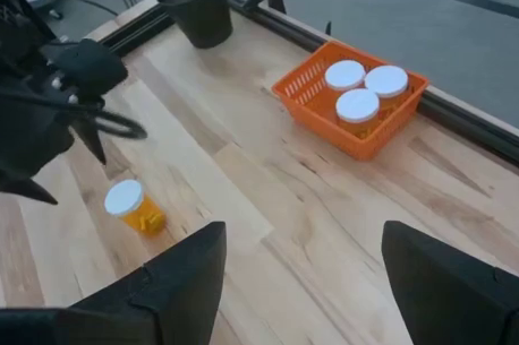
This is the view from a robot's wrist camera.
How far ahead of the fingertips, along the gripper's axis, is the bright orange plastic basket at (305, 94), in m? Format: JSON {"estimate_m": 0.401}
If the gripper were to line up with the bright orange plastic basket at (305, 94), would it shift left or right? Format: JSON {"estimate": "right"}
